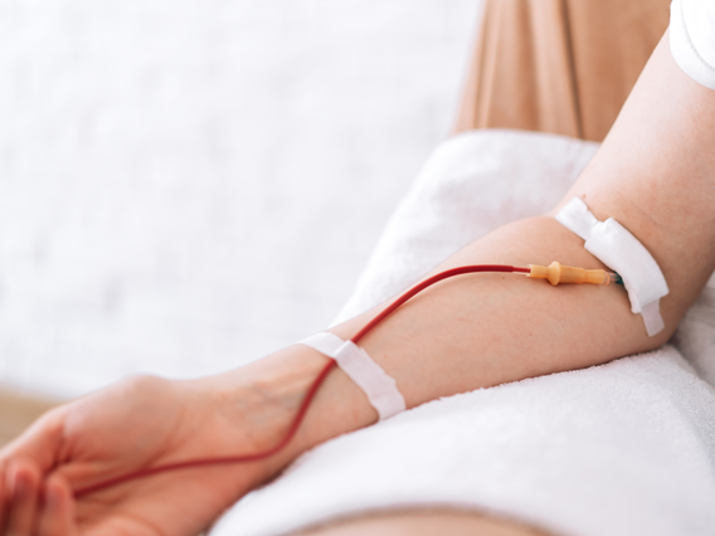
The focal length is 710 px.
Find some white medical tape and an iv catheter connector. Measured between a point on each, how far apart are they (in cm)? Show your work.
White medical tape: at (621, 259), depth: about 38.8 cm
Iv catheter connector: at (572, 274), depth: about 37.0 cm
Gap in the image plane: about 3.2 cm
Depth gap = 38.8 - 37.0 = 1.8 cm
Distance = sqrt(gap in the image plane^2 + depth gap^2) = sqrt(3.2^2 + 1.8^2) = 3.7 cm
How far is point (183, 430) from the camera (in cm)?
28.6
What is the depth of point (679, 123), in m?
0.38
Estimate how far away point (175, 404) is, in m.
0.28
